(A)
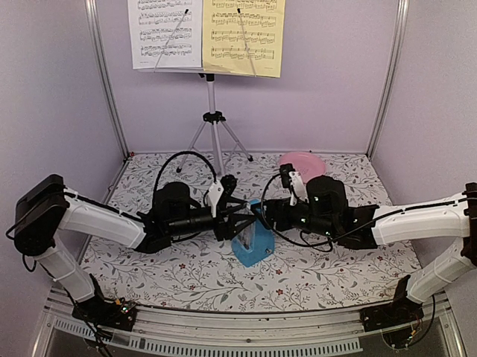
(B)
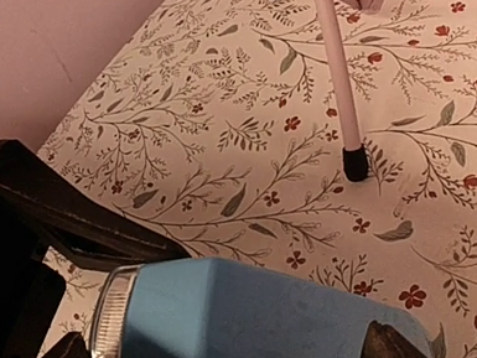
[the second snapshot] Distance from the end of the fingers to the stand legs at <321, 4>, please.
23.8 centimeters
